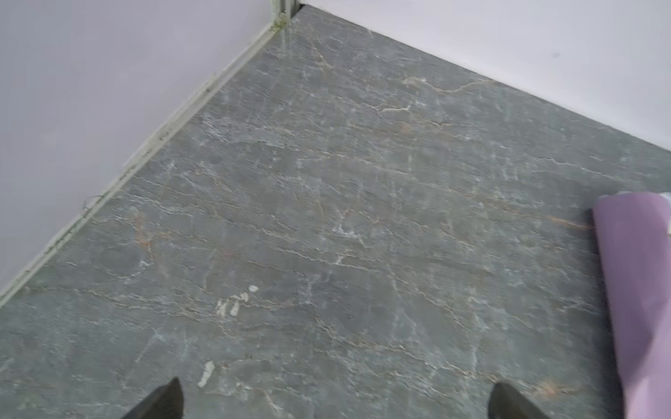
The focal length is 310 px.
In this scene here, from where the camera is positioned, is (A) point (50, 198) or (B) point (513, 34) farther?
(B) point (513, 34)

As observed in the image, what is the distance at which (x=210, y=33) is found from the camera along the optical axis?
386mm

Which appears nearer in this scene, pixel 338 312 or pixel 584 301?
pixel 338 312

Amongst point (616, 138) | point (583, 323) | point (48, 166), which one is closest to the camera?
point (48, 166)

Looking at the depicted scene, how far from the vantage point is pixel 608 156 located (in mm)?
406

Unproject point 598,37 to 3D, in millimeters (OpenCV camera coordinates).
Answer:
(326, -197, 407)

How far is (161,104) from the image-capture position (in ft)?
1.13

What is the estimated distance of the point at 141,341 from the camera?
230mm

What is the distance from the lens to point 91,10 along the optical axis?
0.25 metres

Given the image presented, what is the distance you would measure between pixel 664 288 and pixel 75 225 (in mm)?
492

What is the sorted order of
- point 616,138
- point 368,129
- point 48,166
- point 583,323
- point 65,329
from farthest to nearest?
point 616,138, point 368,129, point 583,323, point 48,166, point 65,329

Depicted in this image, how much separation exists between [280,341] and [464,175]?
26.2 cm

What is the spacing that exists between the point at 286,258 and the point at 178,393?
19.0 cm

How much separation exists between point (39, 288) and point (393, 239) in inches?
11.99

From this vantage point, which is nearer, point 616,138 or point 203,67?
point 203,67

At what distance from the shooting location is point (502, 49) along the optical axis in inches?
17.84

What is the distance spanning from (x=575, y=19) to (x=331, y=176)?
1.177ft

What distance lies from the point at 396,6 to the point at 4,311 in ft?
1.80

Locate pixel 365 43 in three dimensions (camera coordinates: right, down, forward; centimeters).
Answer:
(4.3, -22.6, 47.1)

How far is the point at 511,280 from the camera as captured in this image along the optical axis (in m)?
0.30

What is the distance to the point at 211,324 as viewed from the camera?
0.24 meters

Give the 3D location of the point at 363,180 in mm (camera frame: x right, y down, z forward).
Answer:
(30, -29, 339)

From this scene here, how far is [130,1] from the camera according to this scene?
28.3 cm
